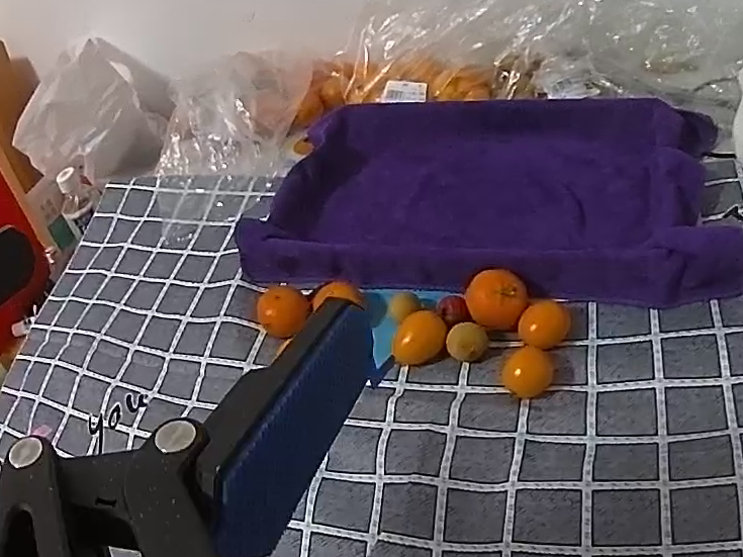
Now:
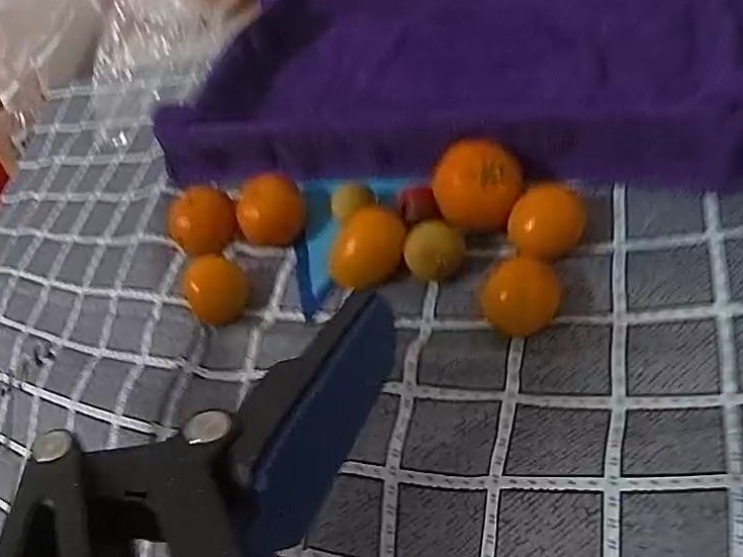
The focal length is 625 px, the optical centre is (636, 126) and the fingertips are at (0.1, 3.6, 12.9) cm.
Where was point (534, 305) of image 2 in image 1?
[537, 378]
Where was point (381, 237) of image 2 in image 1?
[430, 331]
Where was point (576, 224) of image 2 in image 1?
[564, 327]
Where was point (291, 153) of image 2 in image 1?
[353, 267]
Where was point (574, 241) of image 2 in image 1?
[562, 337]
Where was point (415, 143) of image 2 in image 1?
[449, 266]
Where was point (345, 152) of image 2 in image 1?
[394, 269]
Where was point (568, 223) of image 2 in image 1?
[558, 326]
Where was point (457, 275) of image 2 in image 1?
[482, 358]
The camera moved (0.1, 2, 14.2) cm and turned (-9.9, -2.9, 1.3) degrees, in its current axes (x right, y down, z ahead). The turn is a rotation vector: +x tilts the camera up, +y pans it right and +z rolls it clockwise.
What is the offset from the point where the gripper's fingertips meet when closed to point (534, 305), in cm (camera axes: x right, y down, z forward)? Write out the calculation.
In image 1: (537, 378)
Lens distortion: too large to triangulate
Depth ≈ 23.6 cm
Right of the camera ≈ -4.0 cm
Down from the camera ≈ 7.1 cm
From the fingertips = (right, down, depth) − fingertips = (-4.0, 7.1, 23.6) − (0.1, 3.6, 12.9) = (-4.1, 3.5, 10.7) cm
Between the fingers? no
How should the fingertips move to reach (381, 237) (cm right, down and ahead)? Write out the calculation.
In image 1: (430, 331)
Lens distortion: large, but it mostly cancels out here
Corrected for the turn = (430, 331) rotated by (9.9, 2.9, -1.3) degrees = (475, 219)
Shift in x = 475 − 381 = 94 px
Pixels from centre = 475 − 636 = -161 px
Depth = (focal length × move right − pixels from centre × move ahead) ÷ shift = (625 × 0.1 − (-161) × 14.2) ÷ 94 = (62.5 − (-2286.2)) ÷ 94 = 2348.7 ÷ 94 = 25.0 cm
Right of the camera ≈ -11.0 cm
Down from the camera ≈ 4.8 cm
From the fingertips = (right, down, depth) − fingertips = (-11.0, 4.8, 25.0) − (0.1, 3.6, 12.9) = (-11.1, 1.2, 12.1) cm
Between the fingers? no
